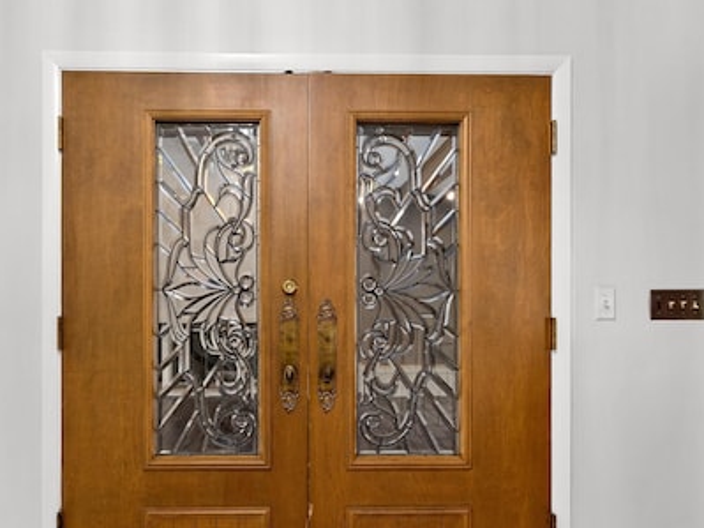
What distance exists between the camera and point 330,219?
2.30 meters

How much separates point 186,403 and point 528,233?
4.33 ft

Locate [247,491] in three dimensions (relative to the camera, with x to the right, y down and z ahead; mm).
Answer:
(-359, 785, 2246)

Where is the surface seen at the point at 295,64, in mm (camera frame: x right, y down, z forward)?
(-196, -677, 2309)

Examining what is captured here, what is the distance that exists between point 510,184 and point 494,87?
34cm

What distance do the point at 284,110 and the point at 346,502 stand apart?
1367mm

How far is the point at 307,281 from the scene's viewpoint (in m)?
2.29

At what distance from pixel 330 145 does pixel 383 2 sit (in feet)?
1.69

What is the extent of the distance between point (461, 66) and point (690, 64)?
79 cm

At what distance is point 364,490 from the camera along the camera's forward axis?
7.48ft

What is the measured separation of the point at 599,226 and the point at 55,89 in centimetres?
191

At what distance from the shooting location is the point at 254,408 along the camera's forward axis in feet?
7.46

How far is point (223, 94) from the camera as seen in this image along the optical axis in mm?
2293

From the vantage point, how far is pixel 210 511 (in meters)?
2.23

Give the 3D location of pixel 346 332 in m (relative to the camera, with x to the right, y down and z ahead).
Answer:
(-0.02, 0.24, 2.29)

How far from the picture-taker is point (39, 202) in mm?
2202

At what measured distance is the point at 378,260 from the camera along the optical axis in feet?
7.63

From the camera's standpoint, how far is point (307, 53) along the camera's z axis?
2.31 metres
